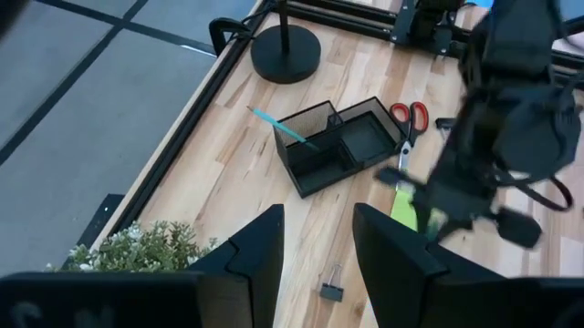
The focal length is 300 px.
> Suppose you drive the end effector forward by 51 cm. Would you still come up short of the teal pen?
Nope.
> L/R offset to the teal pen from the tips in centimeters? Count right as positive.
-0.6
